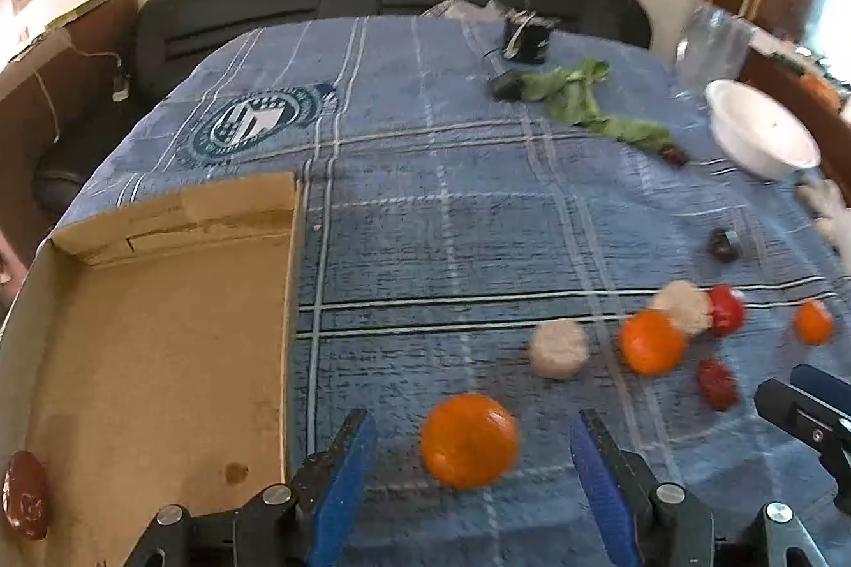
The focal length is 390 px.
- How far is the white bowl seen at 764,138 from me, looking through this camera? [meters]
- Estimated at 0.343 m.
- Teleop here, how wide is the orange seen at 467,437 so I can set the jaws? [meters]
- Probably around 0.035 m.
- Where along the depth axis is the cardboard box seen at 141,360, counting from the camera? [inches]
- It's roughly 5.7 in from the lens.
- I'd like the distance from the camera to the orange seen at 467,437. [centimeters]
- Close to 12.8 cm.
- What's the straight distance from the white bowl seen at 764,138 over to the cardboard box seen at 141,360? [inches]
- About 23.7 in.
